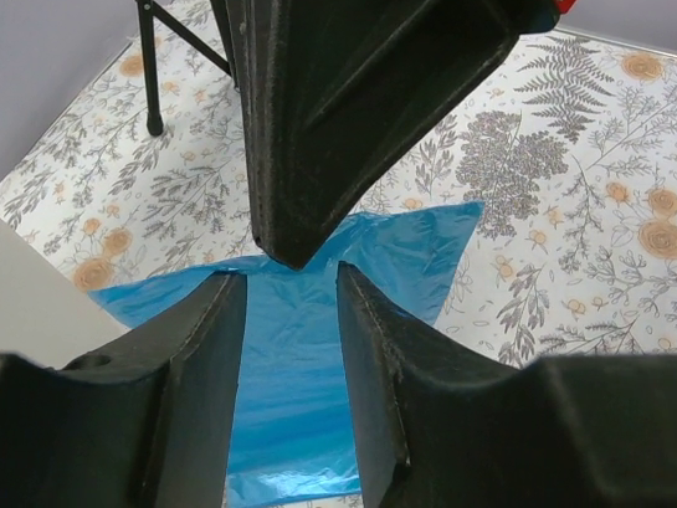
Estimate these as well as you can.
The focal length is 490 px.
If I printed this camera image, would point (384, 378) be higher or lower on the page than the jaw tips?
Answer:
Lower.
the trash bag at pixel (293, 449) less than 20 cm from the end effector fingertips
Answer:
No.
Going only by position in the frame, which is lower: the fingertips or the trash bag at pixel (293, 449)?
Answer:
The trash bag at pixel (293, 449).
